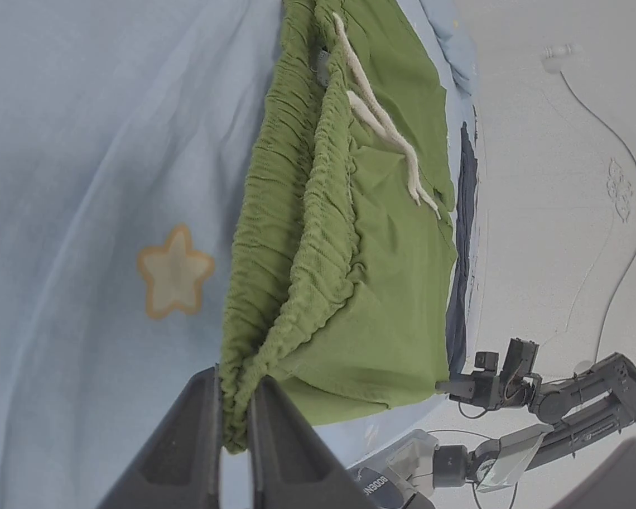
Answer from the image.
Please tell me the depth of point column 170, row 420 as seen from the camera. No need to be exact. Maybe 0.06 m.
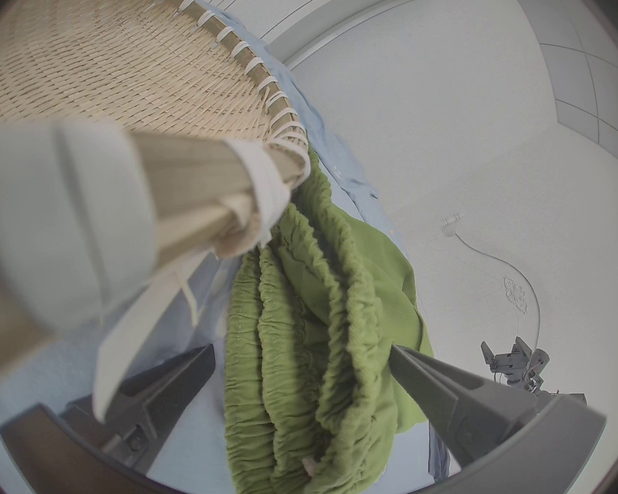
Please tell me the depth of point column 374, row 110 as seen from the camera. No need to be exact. Maybe 1.23 m.
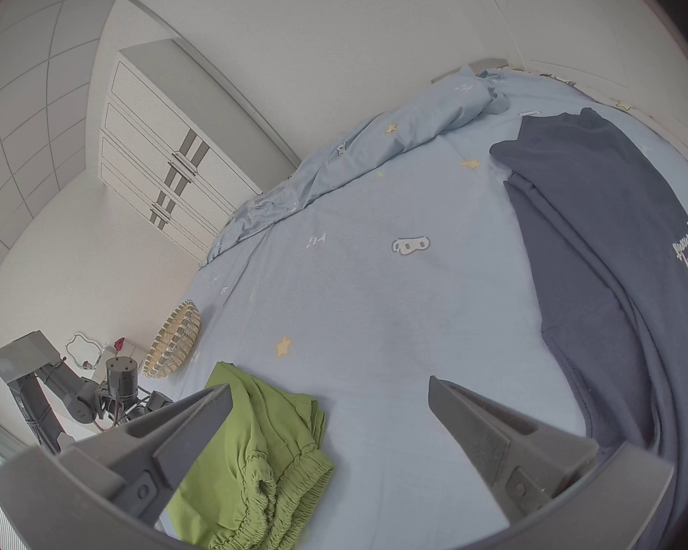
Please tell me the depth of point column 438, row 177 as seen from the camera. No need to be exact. Maybe 0.34 m.
